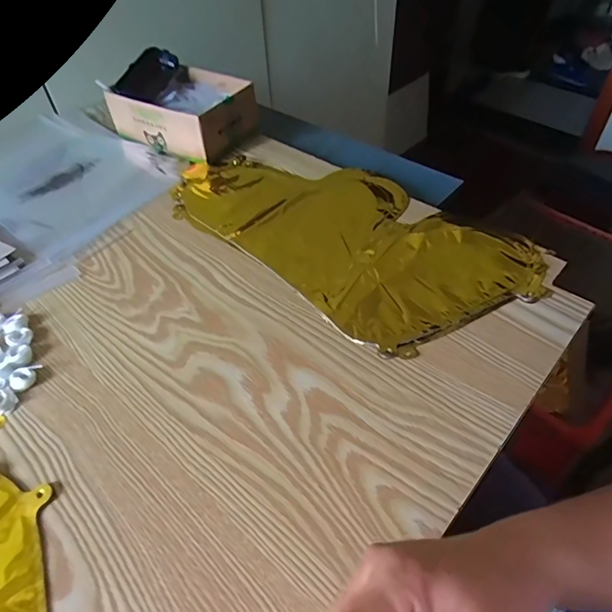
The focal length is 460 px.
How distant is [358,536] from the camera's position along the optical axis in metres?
0.310

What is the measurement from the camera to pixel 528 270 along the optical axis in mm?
472

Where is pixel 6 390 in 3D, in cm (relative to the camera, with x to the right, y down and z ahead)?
(-26.1, 7.3, 40.1)

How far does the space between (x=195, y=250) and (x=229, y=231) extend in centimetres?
4.7

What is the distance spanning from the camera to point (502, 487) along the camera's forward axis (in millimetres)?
566

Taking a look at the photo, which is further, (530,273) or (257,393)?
(530,273)

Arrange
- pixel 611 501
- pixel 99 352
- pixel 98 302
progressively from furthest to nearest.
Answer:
pixel 98 302 → pixel 99 352 → pixel 611 501

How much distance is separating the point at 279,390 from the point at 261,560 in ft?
0.431

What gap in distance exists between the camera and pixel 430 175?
0.659m

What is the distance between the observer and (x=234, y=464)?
13.84 inches

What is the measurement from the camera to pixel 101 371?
42.0 cm

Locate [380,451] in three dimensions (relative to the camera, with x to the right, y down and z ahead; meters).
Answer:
(0.057, 0.111, 0.353)

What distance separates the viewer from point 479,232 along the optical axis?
522mm

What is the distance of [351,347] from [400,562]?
0.742ft

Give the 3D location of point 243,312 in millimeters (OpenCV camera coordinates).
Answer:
(-62, 7, 460)

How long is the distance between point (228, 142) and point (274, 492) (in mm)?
512

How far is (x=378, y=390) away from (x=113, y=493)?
22.0 centimetres

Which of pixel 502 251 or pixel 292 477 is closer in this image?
pixel 292 477

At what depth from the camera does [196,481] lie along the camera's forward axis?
1.131 ft

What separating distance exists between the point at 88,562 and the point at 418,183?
59.5 centimetres

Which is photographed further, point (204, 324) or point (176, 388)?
point (204, 324)

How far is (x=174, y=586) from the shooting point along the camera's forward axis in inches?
11.75

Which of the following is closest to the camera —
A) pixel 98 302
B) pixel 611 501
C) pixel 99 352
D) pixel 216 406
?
pixel 611 501
